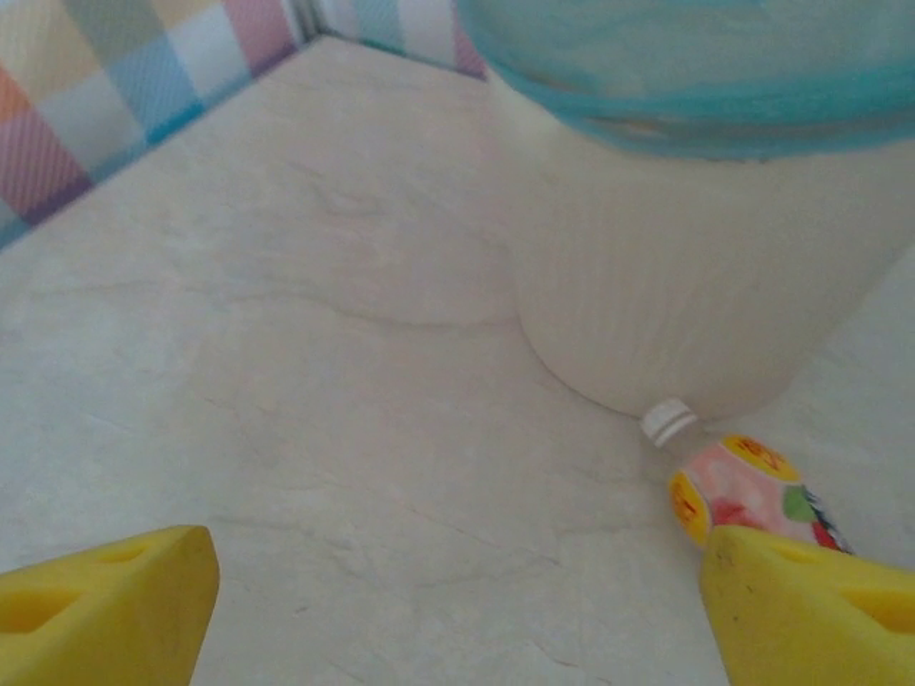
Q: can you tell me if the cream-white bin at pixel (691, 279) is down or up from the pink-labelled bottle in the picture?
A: Up.
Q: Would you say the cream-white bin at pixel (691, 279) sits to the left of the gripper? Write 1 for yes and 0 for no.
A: 0
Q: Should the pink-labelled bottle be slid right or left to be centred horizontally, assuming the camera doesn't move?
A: Left.
